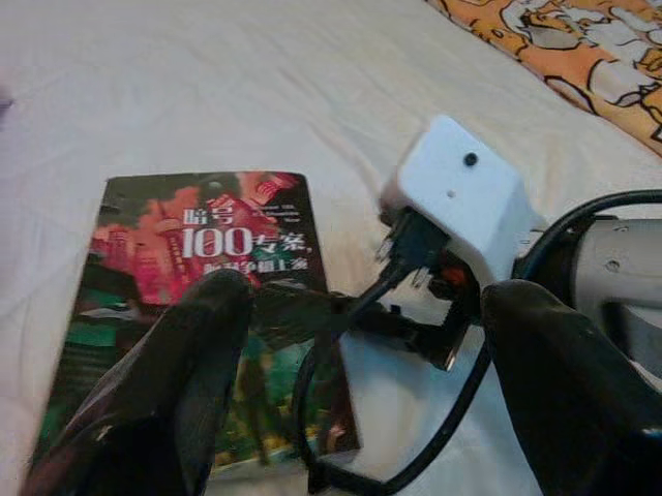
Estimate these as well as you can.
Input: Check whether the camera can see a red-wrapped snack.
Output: No
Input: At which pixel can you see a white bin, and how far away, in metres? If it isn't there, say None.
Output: None
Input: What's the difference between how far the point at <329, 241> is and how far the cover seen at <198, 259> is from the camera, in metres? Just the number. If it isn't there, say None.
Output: 0.053
